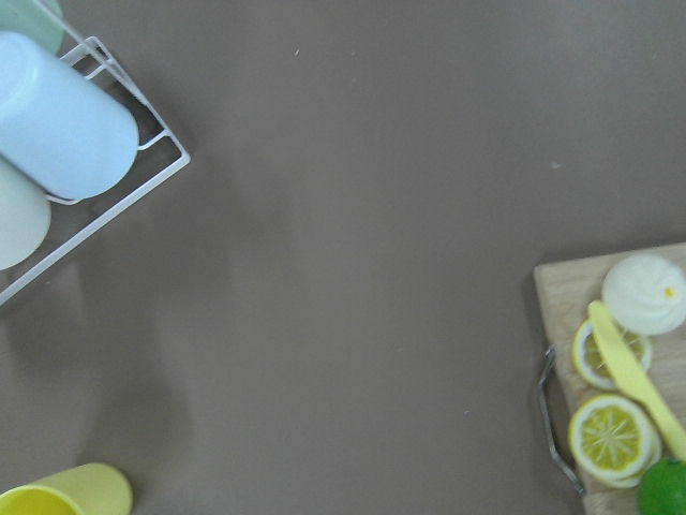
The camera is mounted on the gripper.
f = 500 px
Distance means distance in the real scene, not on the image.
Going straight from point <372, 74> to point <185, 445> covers 33.5 cm.
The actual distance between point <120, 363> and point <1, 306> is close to 10.9 cm.
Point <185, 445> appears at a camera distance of 38.9 cm.
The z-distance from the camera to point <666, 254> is 38.2 cm.
